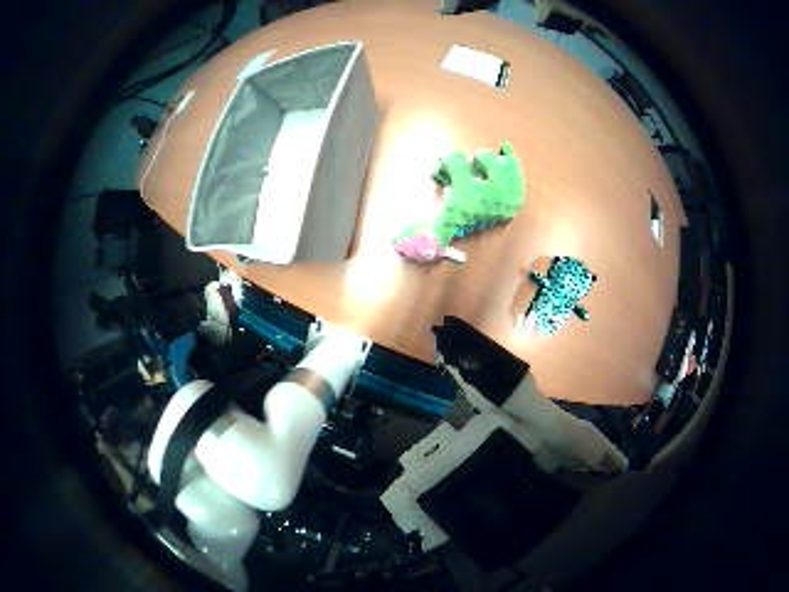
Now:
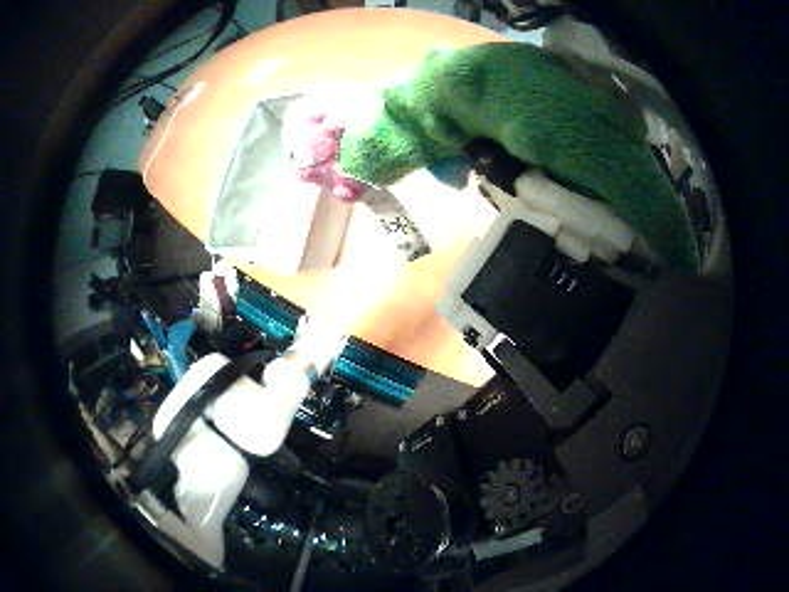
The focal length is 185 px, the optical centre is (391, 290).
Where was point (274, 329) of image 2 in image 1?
[282, 340]
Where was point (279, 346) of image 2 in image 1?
[289, 359]
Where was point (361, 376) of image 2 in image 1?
[387, 390]
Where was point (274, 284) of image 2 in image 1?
[278, 287]
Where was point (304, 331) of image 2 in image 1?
[315, 342]
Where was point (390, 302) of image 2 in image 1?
[422, 298]
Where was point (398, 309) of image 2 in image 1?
[432, 307]
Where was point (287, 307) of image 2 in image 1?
[294, 313]
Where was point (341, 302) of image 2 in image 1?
[359, 302]
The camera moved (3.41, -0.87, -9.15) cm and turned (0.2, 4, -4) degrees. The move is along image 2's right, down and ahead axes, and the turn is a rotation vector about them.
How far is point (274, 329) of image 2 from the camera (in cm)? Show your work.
In image 1: (282, 340)
Lens distortion: too large to triangulate
Depth ≈ 49.2 cm
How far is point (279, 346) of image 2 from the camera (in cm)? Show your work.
In image 1: (289, 359)
Lens distortion: too large to triangulate
Depth ≈ 49.2 cm
